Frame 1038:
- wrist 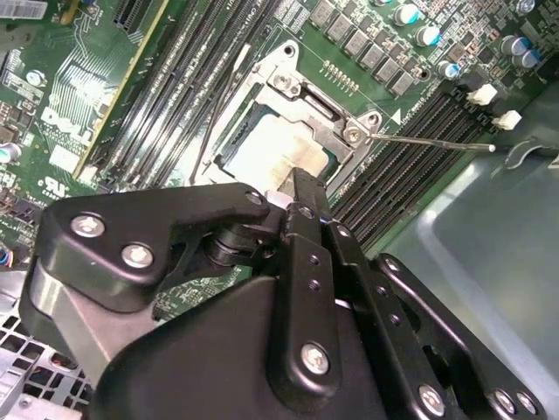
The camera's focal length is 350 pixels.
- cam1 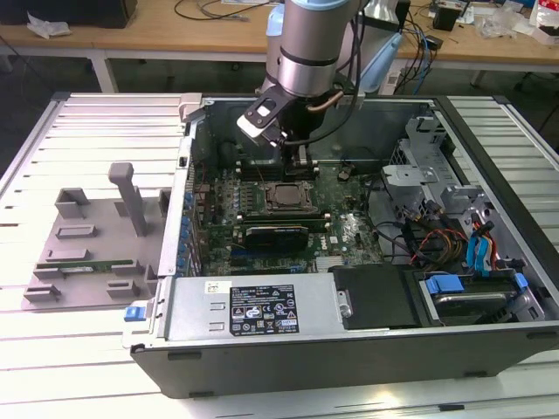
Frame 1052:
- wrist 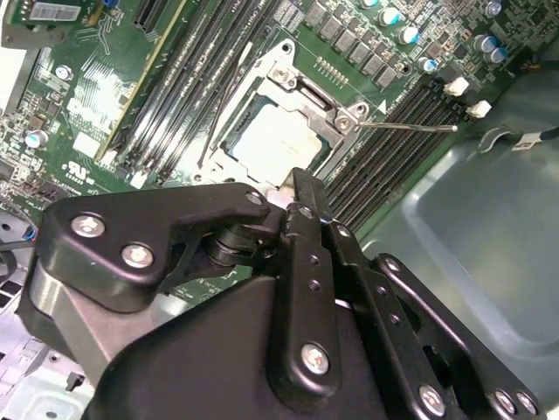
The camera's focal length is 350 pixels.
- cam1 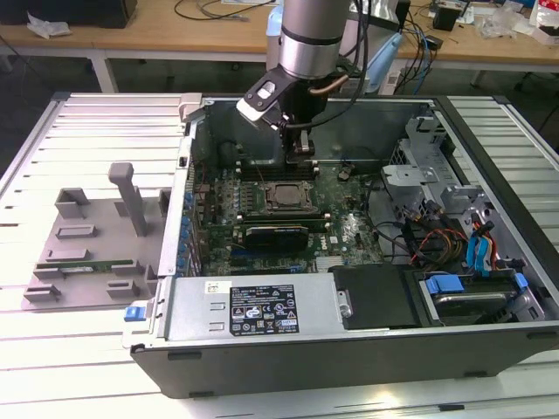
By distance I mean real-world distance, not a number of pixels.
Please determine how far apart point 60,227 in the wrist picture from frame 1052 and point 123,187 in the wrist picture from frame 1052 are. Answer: My estimate is 176 millimetres.
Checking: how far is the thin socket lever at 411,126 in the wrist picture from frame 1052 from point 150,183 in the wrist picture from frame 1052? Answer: Straight line: 163 millimetres.
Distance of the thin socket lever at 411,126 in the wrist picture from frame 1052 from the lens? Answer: 208 millimetres or so.
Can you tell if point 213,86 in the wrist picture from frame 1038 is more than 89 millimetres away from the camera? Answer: Yes.
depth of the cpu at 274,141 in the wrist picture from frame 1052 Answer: 210 millimetres from the camera.
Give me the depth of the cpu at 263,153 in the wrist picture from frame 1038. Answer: The depth is 186 millimetres.
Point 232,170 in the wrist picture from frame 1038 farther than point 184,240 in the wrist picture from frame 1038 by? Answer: My estimate is 97 millimetres.
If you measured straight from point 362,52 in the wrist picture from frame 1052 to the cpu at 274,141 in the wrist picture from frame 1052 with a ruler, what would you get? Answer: Estimated: 69 millimetres.
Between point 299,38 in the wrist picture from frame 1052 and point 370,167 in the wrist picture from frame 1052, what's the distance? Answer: Roughly 90 millimetres in a straight line.
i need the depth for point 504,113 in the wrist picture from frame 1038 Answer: Maybe 172 millimetres.
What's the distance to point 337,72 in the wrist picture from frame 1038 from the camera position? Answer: Maybe 175 millimetres.
